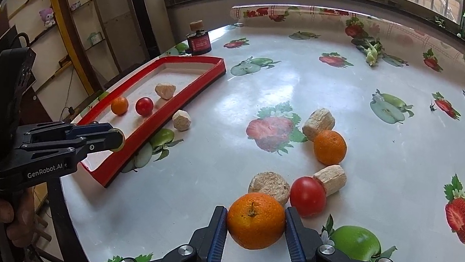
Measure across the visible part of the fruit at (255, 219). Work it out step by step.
Real size ≈ 3.3 cm
Edges: (255, 192), (255, 249)
Size in pixels = 249 − 192 = 57 px
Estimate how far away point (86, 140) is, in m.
0.132
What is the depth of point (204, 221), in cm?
17.4
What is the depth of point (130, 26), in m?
1.449
